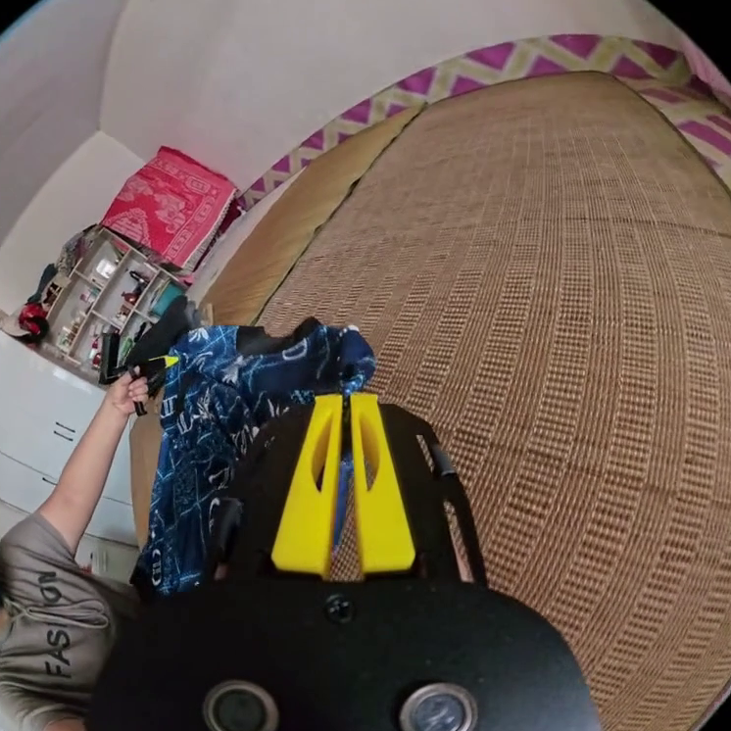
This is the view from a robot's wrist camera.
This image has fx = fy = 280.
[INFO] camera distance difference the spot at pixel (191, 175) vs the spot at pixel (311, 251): 151.3 cm
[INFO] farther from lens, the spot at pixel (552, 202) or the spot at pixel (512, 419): The spot at pixel (552, 202)
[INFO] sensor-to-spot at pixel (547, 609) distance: 15.1 cm
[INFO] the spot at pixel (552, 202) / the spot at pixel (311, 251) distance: 69.8 cm
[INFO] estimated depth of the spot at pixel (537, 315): 31.8 cm
